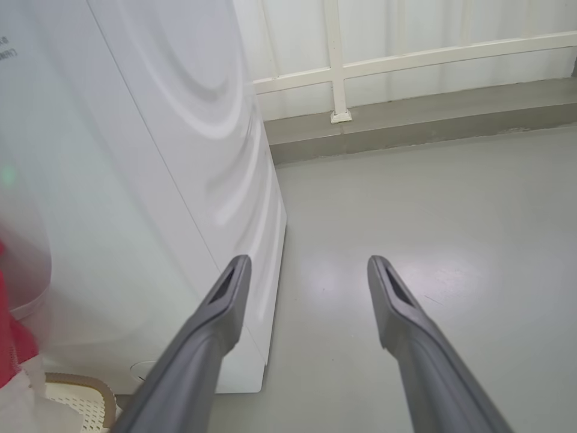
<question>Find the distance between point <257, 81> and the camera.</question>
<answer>1.054 metres</answer>
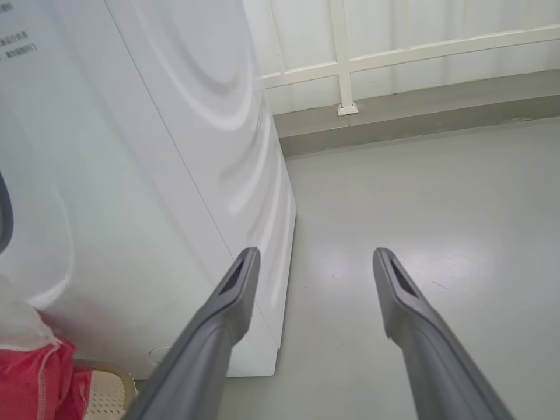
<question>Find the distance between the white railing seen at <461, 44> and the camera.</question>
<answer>0.908 metres</answer>
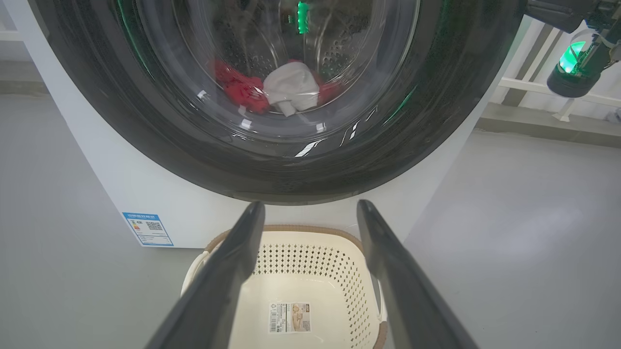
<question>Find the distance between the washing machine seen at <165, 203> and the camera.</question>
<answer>0.418 metres</answer>
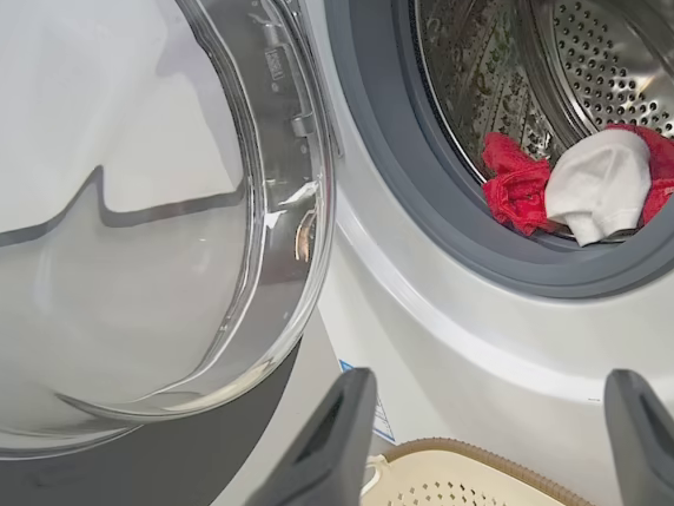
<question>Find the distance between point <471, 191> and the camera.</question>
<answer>0.510 metres</answer>
